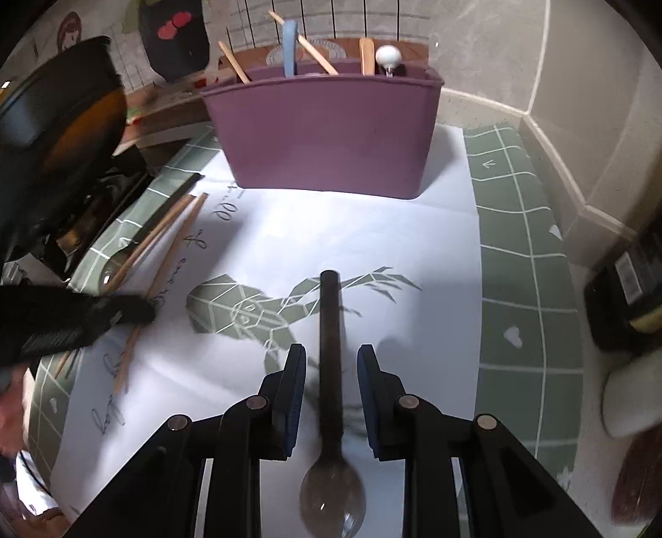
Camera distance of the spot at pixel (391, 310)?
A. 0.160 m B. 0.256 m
A
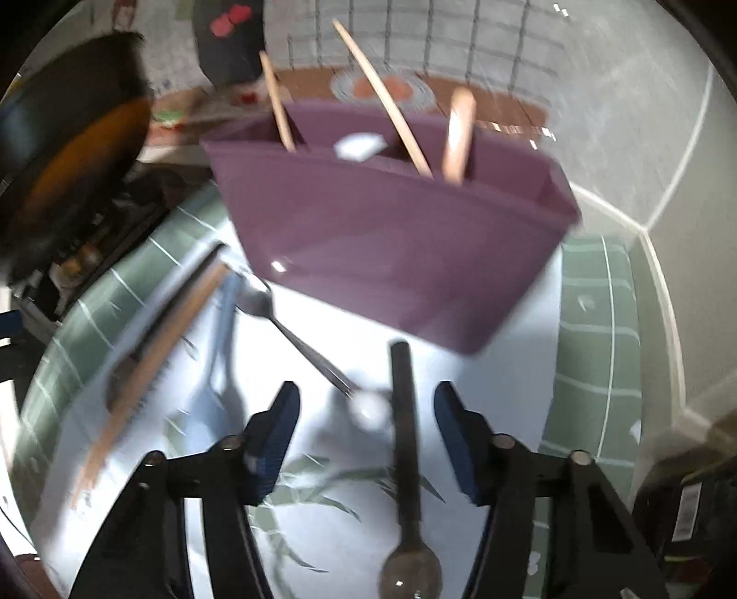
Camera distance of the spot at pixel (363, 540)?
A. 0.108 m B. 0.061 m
A
